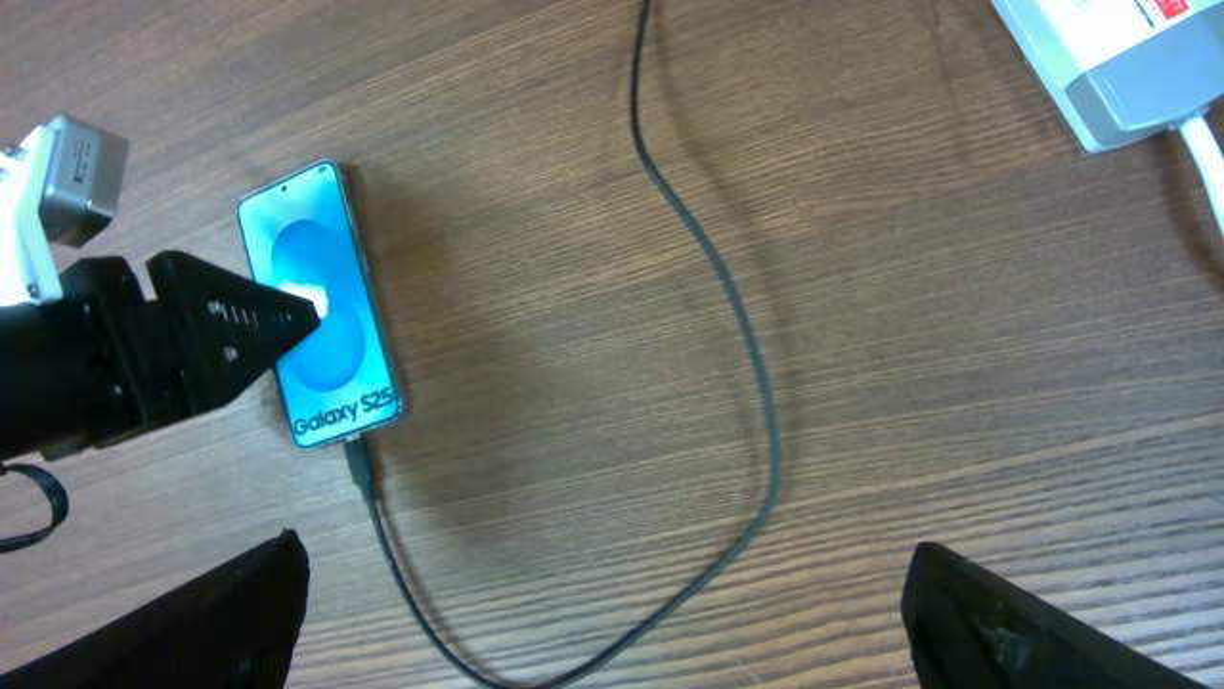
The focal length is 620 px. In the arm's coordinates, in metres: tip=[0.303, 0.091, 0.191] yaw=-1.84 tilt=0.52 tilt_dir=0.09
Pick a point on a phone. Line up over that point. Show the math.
Phone: at (341, 399)
Going straight down, the gripper lands at: (693, 442)
Gap right in the picture ≈ -0.182 m
Gap up in the picture ≈ 0.018 m
Picture right, in the arm's axes = (cos(yaw), sin(yaw)) = (cos(-1.84), sin(-1.84)) = (-0.266, -0.964)
Picture up, in the arm's axes = (-sin(yaw), cos(yaw)) = (0.964, -0.266)
Move = gap right × picture right + gap up × picture up = -0.182 × (-0.266, -0.964) + 0.018 × (0.964, -0.266) = (0.066, 0.171) m
Goal = tip + move = (0.303, 0.091) + (0.066, 0.171) = (0.369, 0.262) m
Length of the move = √(0.066² + 0.171²) = 0.183 m
Lined up before moving (within 0.02 m)? 0.183 ≥ 0.02, so no
